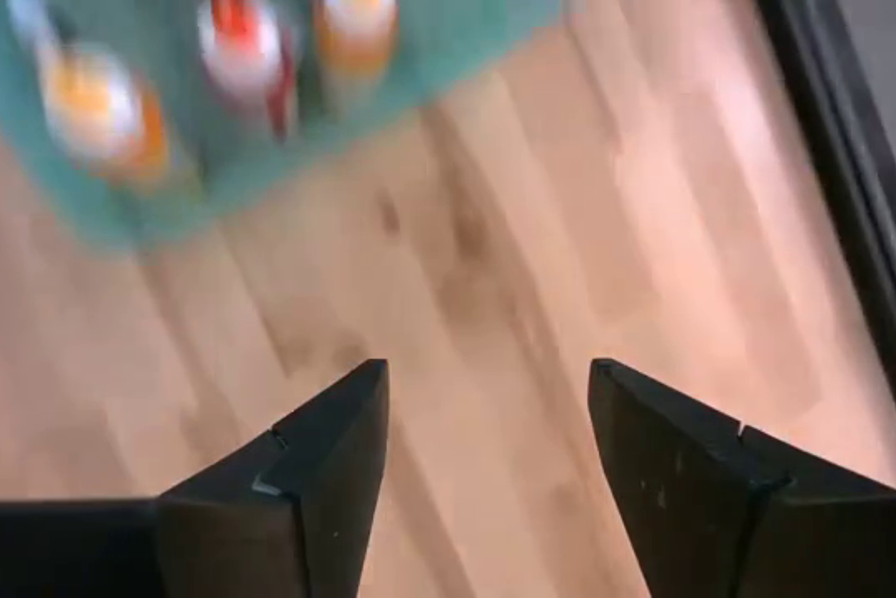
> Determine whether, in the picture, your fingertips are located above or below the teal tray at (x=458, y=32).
In the picture, the fingertips are below the teal tray at (x=458, y=32).
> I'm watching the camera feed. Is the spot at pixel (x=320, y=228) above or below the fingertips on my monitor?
In the picture, the spot at pixel (x=320, y=228) is above the fingertips.
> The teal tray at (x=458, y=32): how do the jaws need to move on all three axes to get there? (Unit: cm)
Travel 0.7 centimetres to the left, 8.9 centimetres up and 24.7 centimetres forward.
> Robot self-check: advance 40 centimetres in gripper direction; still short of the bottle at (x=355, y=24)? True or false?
false
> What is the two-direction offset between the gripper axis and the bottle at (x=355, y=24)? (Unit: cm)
The sideways and vertical offset from the gripper's axis to the bottle at (x=355, y=24) is 5.5 centimetres to the left and 8.6 centimetres up.
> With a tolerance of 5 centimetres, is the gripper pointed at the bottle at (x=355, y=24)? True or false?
false
